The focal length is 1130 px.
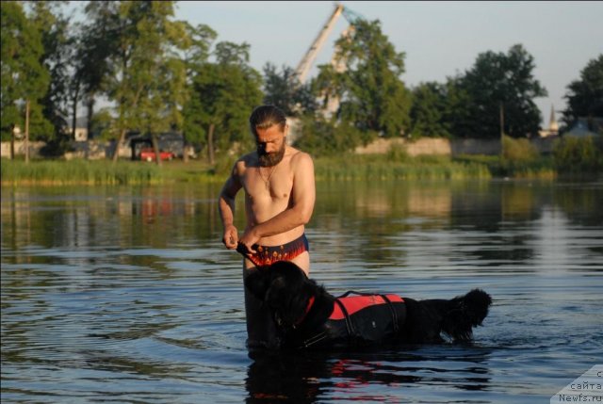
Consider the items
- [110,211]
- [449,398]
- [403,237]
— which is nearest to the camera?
[449,398]

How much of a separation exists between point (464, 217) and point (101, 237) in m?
10.7

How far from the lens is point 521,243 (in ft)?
70.3

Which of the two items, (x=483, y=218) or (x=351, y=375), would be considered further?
(x=483, y=218)

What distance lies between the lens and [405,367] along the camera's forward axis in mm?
9016

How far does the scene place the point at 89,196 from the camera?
4944 cm

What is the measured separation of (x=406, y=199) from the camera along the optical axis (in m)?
43.5

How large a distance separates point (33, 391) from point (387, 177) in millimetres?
66861

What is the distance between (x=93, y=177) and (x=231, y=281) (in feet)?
164

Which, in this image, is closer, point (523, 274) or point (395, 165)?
point (523, 274)

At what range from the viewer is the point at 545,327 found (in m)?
10.9

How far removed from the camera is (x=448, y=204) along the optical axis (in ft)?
126

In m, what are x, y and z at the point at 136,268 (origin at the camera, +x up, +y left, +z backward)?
(-1.05, 2.59, -17.70)

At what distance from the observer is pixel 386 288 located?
46.3 feet

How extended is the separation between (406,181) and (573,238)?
1941 inches

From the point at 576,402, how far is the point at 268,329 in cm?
281

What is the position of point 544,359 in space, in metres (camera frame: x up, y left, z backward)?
(-1.30, -2.00, -9.33)

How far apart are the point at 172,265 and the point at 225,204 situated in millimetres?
8667

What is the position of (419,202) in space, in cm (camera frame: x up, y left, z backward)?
(-3, -420, -4006)

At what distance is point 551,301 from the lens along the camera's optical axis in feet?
41.6

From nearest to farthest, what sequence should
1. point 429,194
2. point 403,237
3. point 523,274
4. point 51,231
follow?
point 523,274, point 403,237, point 51,231, point 429,194

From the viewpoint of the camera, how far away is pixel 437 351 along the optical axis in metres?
9.61

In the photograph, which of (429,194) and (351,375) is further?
(429,194)
